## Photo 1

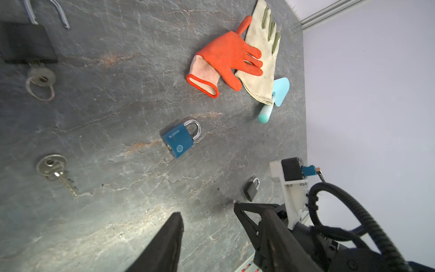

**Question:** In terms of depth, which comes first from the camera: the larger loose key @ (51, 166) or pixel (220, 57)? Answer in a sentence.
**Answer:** Comparing the larger loose key @ (51, 166) with pixel (220, 57), the nearer to the camera is the larger loose key @ (51, 166).

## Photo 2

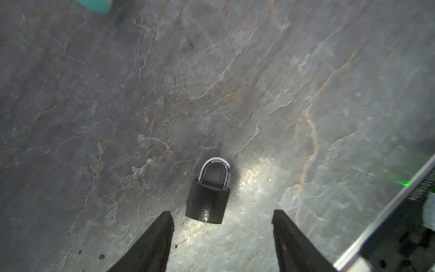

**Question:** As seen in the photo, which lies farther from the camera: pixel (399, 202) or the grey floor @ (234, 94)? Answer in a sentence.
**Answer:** Of pixel (399, 202) and the grey floor @ (234, 94), the more distant from the viewpoint is pixel (399, 202).

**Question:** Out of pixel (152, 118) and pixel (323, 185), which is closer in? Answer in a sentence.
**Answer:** Comparing how far pixel (152, 118) and pixel (323, 185) are from the camera, the nearer is pixel (152, 118).

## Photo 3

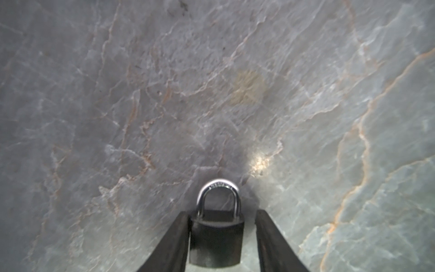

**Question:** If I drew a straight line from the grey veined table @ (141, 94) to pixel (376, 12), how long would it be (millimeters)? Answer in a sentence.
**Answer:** The grey veined table @ (141, 94) and pixel (376, 12) are 136 millimeters apart.

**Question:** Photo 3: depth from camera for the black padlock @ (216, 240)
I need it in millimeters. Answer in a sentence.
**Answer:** In camera coordinates, the black padlock @ (216, 240) has a depth of 88 millimeters.

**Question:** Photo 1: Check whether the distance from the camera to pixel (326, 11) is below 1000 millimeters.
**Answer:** Yes

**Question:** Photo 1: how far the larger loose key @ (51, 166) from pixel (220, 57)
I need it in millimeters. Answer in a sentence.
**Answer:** The larger loose key @ (51, 166) and pixel (220, 57) are 249 millimeters apart.

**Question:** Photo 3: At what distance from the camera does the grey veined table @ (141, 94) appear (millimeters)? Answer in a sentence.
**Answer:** Judging by eye, the grey veined table @ (141, 94) is 85 millimeters from the camera.

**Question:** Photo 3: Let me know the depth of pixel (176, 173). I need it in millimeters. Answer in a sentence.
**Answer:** Seen from the camera, pixel (176, 173) lies at a depth of 93 millimeters.

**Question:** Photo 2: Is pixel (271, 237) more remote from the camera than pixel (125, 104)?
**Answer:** Yes

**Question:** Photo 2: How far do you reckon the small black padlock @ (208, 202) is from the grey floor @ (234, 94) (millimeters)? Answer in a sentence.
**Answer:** distance from the small black padlock @ (208, 202) to the grey floor @ (234, 94) is roughly 89 millimeters

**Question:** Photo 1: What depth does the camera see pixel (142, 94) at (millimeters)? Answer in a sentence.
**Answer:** The depth of pixel (142, 94) is 201 millimeters.

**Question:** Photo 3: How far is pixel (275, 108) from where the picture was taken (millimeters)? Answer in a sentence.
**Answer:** From where the picture was taken, pixel (275, 108) is about 89 millimeters away.

